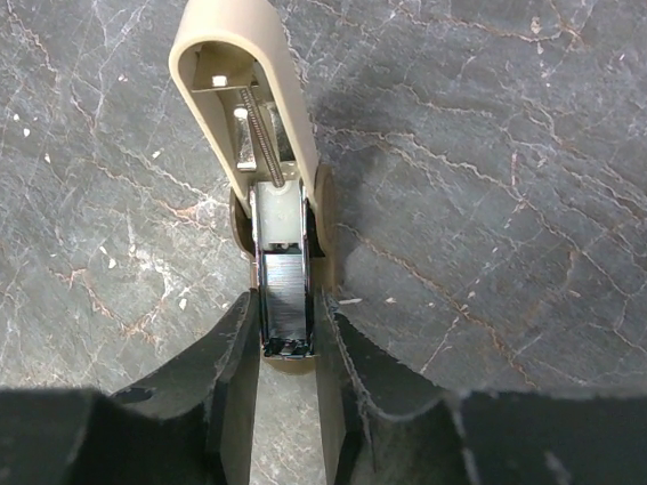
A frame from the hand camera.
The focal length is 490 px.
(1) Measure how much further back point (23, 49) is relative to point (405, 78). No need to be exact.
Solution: 23 mm.
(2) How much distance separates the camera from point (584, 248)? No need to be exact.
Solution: 148 mm.
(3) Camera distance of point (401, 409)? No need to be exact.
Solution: 69 mm.
